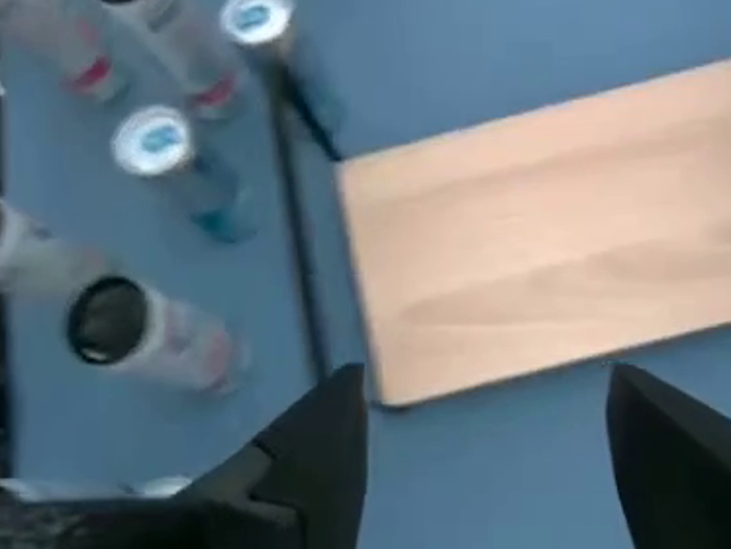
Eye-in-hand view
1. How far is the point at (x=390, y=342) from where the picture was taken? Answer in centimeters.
About 45.4 centimeters.
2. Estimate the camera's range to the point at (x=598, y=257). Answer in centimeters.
About 43.9 centimeters.
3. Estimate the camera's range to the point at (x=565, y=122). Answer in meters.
About 0.474 meters.
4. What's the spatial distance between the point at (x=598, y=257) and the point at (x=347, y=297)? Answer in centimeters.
About 19.7 centimeters.
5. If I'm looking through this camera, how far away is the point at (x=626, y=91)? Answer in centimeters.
About 47.1 centimeters.
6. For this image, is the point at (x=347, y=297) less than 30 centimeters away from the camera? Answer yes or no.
No.
